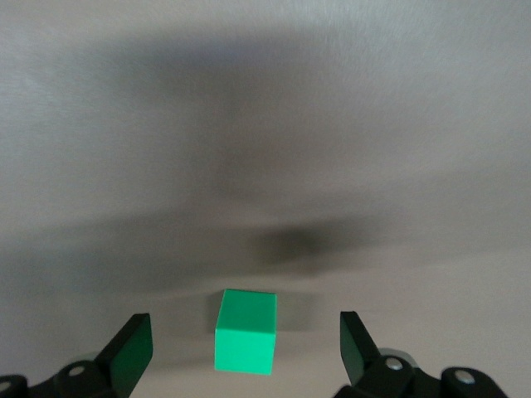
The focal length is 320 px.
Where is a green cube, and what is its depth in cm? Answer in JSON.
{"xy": [246, 327], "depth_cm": 19.8}
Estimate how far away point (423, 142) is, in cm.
17.5
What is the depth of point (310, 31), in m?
0.155
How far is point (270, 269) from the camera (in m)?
0.216
